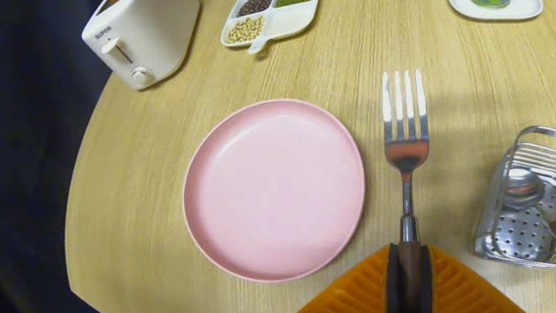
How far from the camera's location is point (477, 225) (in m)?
0.231

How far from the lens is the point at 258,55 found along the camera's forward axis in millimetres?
455

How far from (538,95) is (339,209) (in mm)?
252

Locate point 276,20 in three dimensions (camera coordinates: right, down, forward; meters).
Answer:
(-0.016, -0.232, 0.458)

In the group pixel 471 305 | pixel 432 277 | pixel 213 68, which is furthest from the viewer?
pixel 213 68

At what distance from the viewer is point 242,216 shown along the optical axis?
34.3cm

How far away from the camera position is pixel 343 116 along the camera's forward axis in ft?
1.141

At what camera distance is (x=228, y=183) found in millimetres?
365

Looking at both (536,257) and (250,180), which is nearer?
(536,257)

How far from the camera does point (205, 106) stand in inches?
17.74

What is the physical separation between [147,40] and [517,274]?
0.566m

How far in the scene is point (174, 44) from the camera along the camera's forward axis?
48.9 cm

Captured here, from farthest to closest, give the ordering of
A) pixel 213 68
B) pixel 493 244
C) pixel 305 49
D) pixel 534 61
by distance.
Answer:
1. pixel 213 68
2. pixel 305 49
3. pixel 534 61
4. pixel 493 244

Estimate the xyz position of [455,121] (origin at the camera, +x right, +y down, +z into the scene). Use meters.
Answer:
(0.177, -0.039, 0.285)

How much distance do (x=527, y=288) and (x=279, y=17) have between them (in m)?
0.512

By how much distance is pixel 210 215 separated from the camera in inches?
13.99

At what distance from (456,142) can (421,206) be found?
0.083 meters

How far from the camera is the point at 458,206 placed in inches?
9.98

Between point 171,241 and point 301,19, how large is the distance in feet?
1.282

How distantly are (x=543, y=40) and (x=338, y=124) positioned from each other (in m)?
0.284

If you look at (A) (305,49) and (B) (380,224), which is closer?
(B) (380,224)

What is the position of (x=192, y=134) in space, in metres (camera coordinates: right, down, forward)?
(-0.121, -0.030, 0.437)

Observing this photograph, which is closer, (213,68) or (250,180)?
(250,180)
